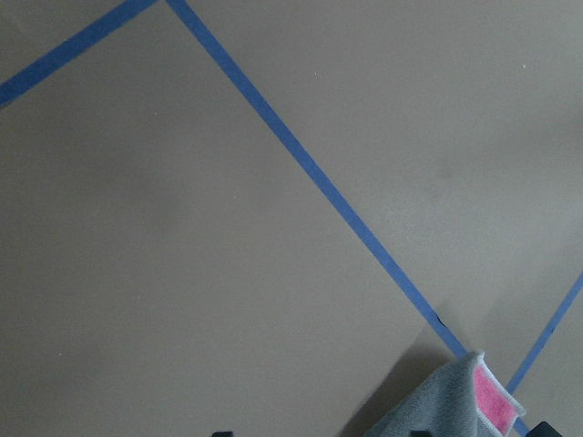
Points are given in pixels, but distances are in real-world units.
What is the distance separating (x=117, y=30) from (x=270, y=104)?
0.10 m

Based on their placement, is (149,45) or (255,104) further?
(255,104)

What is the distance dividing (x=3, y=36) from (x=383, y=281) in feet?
0.93

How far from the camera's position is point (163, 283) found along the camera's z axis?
0.26 m

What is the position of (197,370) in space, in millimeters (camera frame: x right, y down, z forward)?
(-59, 95, 267)

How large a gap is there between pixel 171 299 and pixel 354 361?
139 mm

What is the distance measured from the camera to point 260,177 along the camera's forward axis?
28.1 cm

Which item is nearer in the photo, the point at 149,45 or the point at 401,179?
the point at 149,45

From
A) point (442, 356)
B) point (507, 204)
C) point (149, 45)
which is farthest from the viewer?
point (507, 204)

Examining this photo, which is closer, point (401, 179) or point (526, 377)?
point (401, 179)

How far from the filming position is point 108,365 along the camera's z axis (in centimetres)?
24.8

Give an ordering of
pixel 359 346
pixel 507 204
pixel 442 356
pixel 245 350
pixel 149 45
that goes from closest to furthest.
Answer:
pixel 149 45 → pixel 245 350 → pixel 359 346 → pixel 442 356 → pixel 507 204

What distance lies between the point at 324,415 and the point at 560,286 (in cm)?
24.6

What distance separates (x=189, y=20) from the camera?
0.868ft

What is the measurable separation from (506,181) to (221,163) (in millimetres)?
243

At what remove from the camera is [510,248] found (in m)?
0.36

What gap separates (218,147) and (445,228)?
0.19 m

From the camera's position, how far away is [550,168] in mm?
375

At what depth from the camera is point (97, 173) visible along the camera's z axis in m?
0.25

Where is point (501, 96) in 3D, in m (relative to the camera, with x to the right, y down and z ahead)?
(0.177, -0.105, 0.356)

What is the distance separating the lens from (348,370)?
0.30 metres

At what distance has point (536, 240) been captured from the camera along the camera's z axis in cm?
36.9

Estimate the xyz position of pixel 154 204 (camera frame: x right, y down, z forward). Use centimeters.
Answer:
(-8.3, -1.0, 25.7)
